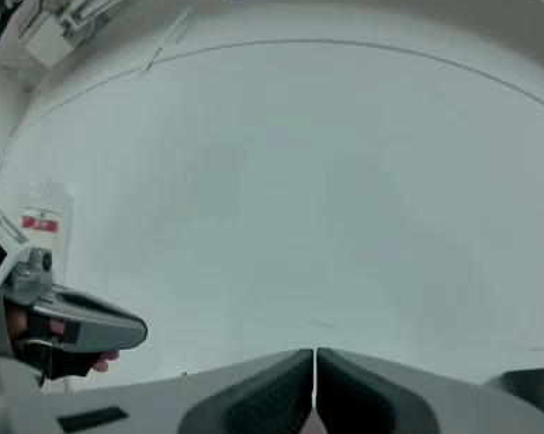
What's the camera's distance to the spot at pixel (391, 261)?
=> Close to 51.1 centimeters.
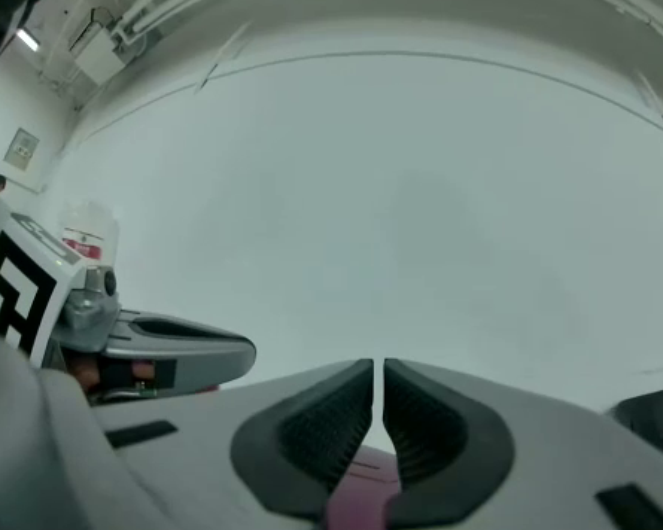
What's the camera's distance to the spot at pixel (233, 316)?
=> Close to 63.3 centimeters.
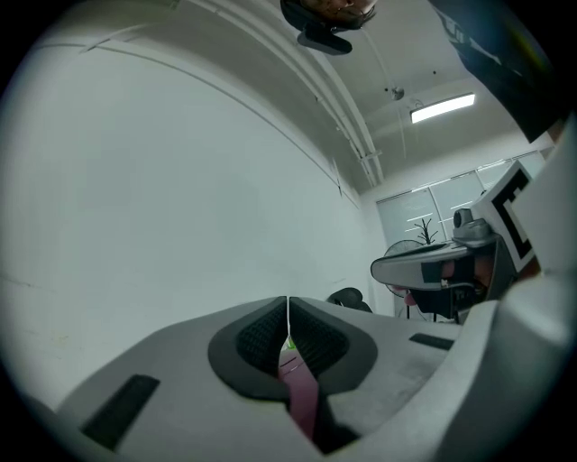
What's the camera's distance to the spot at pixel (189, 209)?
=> Close to 38.4 centimeters.
